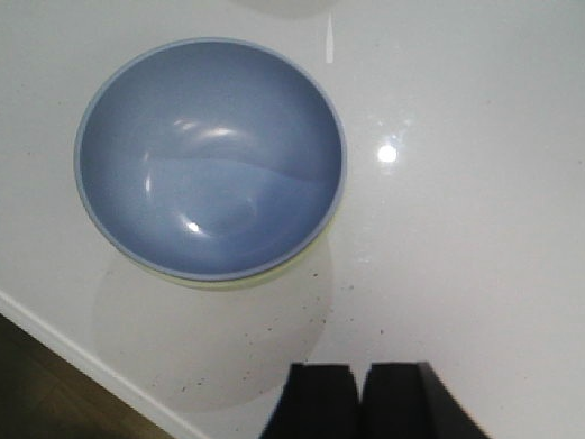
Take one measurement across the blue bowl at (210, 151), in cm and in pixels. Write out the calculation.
True span ~ 13.4 cm
Edges: (75, 159), (344, 159)
Span in the image = 344 - 75 = 269 px
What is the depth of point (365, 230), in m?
0.351
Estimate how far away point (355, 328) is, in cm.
32.7
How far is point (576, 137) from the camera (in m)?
0.383
